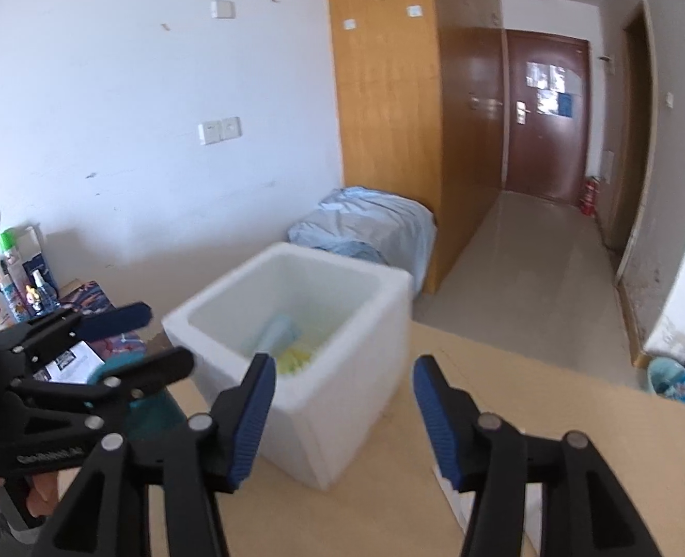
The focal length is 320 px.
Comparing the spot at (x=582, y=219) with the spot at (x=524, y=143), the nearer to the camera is the spot at (x=582, y=219).
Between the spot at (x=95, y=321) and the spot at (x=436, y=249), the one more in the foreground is the spot at (x=95, y=321).
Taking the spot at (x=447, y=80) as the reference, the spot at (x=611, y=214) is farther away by 2.5 ft.
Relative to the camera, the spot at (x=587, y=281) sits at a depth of 5.7 ft.
